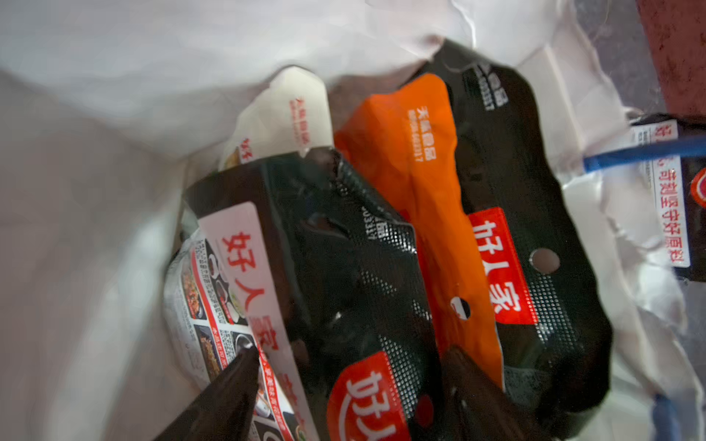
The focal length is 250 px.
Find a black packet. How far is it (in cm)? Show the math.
Position in the image: (346, 276)
Opposite edges: (285, 330), (416, 257)
Size in pixels = sqrt((416 - 285)^2 + (330 - 257)^2) = 150 px
Actual size ≈ 4.9 cm
Depth = focal length * actual size / size in pixels = 250 * 4.9 / 150 = 8.2 cm
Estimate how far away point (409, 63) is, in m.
0.118
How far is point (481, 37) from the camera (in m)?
0.092
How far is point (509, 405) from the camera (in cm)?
6.5
